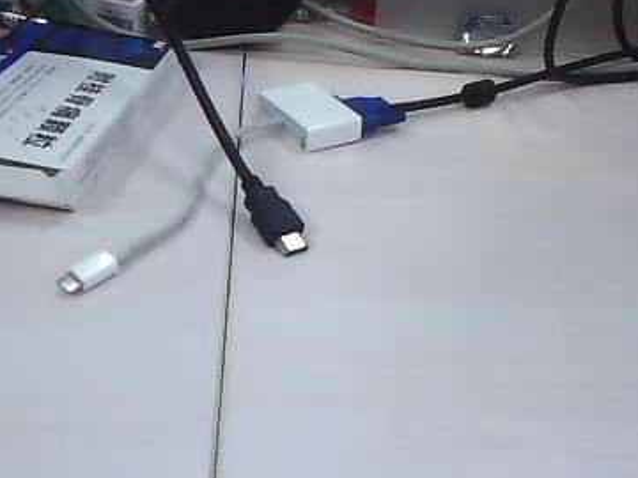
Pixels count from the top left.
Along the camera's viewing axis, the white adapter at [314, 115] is 0.48 m out.
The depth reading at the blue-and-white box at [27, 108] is 0.44 m.
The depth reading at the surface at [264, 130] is 0.49 m.
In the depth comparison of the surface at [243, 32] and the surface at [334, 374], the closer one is the surface at [334, 374].
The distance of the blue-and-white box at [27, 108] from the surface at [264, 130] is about 0.13 m.
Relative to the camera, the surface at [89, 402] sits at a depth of 0.29 m.
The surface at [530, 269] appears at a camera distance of 0.39 m.
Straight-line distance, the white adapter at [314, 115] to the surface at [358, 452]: 0.25 m.
